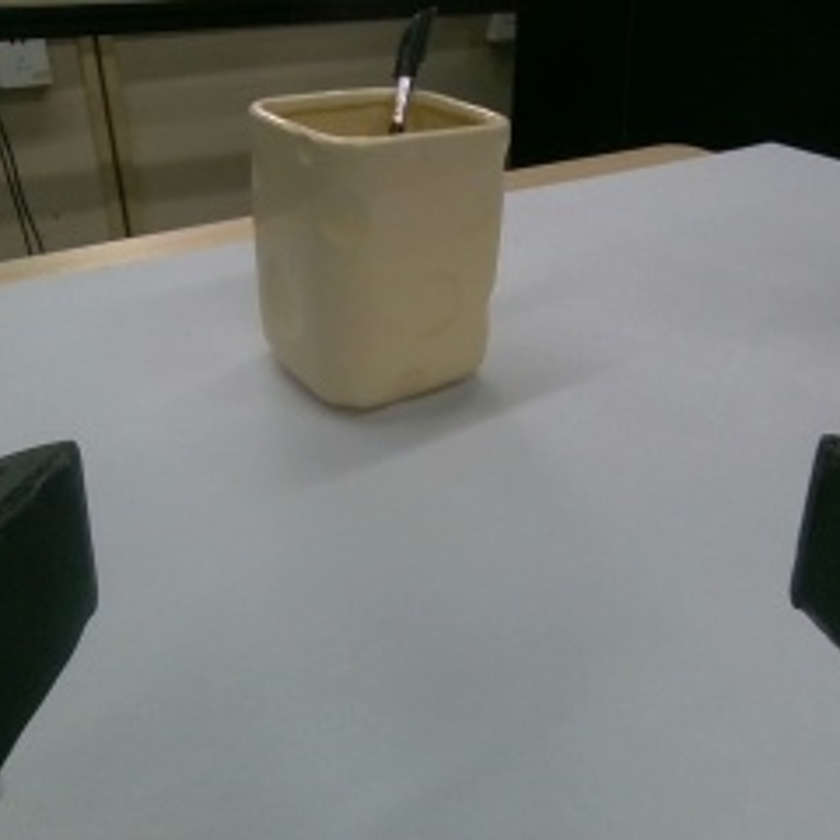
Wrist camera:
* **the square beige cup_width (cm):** 10
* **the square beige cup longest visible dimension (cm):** 13
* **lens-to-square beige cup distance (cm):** 26
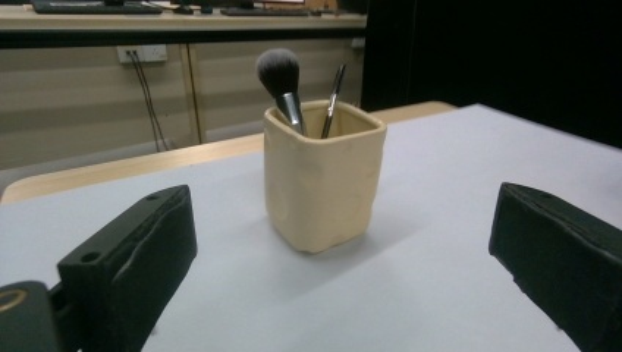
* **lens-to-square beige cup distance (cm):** 23
